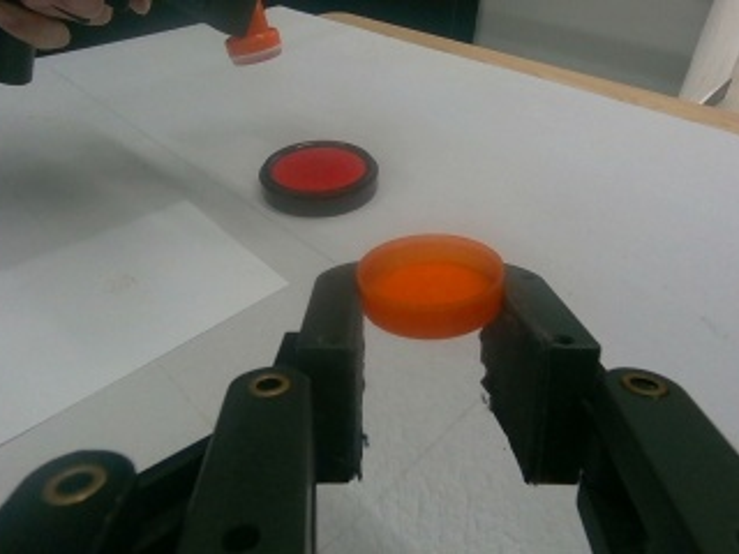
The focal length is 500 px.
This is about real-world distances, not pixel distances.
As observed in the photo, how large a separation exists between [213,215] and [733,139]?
0.352 meters

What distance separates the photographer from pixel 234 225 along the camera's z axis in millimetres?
272

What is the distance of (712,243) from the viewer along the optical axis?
0.252 metres

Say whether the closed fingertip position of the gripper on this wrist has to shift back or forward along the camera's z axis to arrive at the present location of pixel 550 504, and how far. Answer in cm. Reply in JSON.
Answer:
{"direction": "forward", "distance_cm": 4.1}

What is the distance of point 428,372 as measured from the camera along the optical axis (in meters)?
0.194

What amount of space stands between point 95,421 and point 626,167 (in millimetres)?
318

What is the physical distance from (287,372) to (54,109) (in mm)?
425

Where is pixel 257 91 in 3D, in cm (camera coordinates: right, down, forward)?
(-9.4, -15.6, 42.1)

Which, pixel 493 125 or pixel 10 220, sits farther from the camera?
pixel 493 125

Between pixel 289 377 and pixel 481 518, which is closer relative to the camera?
pixel 289 377

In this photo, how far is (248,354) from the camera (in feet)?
0.666

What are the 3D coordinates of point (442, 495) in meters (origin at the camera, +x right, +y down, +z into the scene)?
(0.023, 0.069, 0.157)

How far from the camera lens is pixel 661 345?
0.200m

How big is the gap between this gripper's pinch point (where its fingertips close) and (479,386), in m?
0.088

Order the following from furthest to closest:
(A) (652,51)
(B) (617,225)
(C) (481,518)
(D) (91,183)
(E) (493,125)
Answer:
1. (A) (652,51)
2. (E) (493,125)
3. (D) (91,183)
4. (B) (617,225)
5. (C) (481,518)

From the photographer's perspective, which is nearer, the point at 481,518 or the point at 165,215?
the point at 481,518

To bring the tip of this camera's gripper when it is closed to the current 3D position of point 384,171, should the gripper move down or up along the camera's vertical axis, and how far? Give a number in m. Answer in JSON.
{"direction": "up", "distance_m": 0.074}

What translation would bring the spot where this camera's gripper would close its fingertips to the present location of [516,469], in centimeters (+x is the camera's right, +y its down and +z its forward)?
(3.7, 5.4, 5.0)

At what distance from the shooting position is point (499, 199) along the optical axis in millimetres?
287

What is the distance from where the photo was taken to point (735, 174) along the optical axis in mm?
305

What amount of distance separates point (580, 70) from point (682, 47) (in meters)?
0.292

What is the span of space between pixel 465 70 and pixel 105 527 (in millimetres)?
469

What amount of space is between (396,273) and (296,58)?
0.433 metres

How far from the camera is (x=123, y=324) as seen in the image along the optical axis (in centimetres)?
21.7

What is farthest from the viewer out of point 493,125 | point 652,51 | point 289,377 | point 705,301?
point 652,51

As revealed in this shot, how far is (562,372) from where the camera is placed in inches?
2.89

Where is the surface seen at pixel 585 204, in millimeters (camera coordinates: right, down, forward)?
(123, -41, 281)
